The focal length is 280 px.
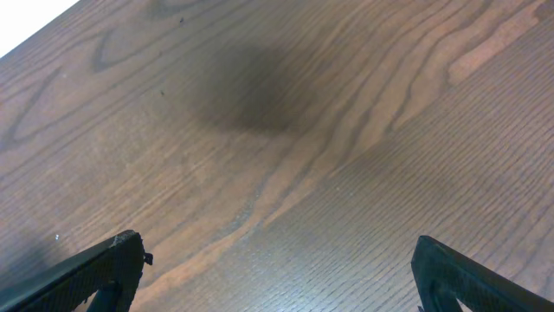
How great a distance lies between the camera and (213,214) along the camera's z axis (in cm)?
27.1

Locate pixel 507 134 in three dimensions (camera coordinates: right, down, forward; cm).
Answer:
(20.9, -1.8, 24.9)

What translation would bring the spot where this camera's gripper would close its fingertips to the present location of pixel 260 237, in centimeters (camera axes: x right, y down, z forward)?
(-1.3, 4.3, 16.6)

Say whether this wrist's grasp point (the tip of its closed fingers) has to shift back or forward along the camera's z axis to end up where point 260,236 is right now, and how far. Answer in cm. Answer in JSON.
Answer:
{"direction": "forward", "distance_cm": 16.6}

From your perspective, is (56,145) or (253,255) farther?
(56,145)

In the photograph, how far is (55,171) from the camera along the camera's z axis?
0.302 metres

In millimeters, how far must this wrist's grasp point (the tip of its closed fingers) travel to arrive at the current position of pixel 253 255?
175

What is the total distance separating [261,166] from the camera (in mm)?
273

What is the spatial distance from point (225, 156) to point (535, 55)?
306 millimetres

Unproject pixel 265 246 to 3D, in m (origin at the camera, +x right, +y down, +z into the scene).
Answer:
(-0.008, 0.085, 0.259)

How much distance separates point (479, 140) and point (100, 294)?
11.66 inches

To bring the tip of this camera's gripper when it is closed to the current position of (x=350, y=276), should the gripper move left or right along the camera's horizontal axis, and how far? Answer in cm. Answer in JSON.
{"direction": "right", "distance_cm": 6.7}

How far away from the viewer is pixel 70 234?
0.940 feet

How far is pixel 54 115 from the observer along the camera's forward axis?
31.5 centimetres

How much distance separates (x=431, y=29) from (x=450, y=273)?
0.277 metres

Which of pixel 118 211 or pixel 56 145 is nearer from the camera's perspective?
pixel 118 211

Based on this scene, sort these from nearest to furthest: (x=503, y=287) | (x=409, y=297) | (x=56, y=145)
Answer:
(x=503, y=287), (x=409, y=297), (x=56, y=145)

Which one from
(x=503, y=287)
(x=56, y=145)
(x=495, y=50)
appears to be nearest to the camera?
(x=503, y=287)

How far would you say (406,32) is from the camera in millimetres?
279

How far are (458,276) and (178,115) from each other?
277 mm

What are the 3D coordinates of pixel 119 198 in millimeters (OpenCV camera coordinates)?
(-158, 45, 286)

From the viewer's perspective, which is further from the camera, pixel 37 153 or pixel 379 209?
pixel 37 153

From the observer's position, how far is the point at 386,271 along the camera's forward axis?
9.53 inches

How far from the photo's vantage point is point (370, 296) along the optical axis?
9.46 inches

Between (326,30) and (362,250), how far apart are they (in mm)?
218

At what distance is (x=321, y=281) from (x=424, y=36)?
0.254m

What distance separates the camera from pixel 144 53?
1.031 ft
